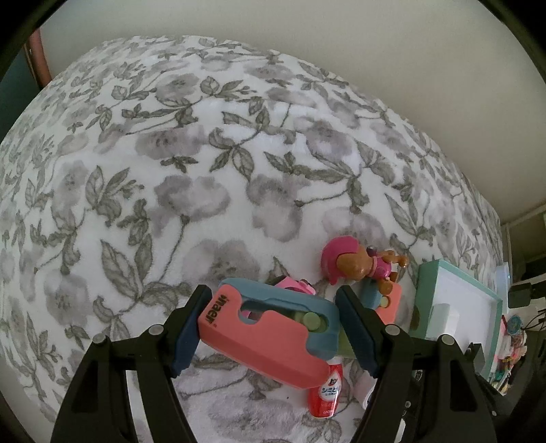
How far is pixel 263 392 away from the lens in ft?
0.446

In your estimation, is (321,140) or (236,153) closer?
(236,153)

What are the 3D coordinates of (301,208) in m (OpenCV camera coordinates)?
(0.026, -0.024, 0.189)

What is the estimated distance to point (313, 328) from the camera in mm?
97

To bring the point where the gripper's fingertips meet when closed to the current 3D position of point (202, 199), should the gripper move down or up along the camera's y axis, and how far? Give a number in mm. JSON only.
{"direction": "up", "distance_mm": 65}

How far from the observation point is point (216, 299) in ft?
0.315

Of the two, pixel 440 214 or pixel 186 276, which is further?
pixel 440 214

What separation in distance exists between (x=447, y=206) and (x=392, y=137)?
0.141 meters

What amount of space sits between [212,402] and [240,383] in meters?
0.031

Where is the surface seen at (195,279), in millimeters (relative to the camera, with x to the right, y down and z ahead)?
(-60, 36, 153)

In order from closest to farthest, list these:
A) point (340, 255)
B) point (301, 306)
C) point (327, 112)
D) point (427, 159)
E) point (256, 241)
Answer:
point (301, 306)
point (340, 255)
point (256, 241)
point (327, 112)
point (427, 159)

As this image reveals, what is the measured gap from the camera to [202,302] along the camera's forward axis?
3.74 inches

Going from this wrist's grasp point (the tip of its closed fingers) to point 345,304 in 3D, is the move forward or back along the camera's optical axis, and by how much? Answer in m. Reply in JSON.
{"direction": "back", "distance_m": 0.033}

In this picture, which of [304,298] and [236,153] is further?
[236,153]

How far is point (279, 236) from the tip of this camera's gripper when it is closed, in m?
0.057

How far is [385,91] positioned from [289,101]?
22.9 cm

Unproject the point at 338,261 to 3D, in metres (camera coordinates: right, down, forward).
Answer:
(0.049, 0.020, 0.148)

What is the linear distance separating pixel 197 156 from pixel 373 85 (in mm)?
355

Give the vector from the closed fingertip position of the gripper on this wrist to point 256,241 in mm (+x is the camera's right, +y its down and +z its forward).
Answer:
(-13, -29, 41)

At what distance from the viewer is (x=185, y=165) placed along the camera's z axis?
7.00 inches

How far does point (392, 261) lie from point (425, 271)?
8.0 cm

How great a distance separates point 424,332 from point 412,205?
15.6cm

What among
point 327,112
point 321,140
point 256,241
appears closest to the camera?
point 256,241

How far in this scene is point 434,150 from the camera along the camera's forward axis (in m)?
0.284

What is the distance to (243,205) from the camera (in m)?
0.179

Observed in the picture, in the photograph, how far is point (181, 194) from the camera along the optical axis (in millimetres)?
170

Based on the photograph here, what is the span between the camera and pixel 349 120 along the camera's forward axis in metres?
0.244
